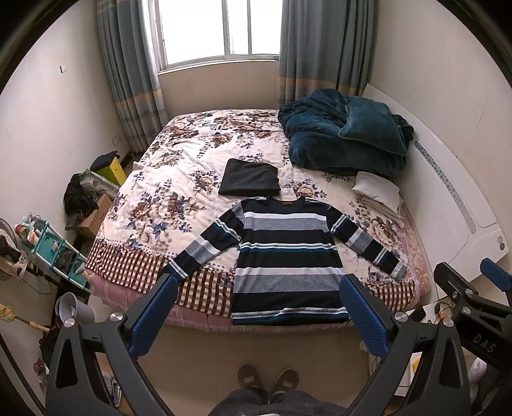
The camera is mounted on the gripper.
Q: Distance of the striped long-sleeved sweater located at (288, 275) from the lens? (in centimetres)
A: about 71.8 cm
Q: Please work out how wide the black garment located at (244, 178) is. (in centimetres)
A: about 30.1 cm
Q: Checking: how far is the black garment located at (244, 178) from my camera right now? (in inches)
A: about 40.5 in
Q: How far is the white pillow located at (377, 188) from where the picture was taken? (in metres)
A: about 0.956 m
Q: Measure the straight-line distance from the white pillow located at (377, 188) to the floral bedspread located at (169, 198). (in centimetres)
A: about 116.9 cm
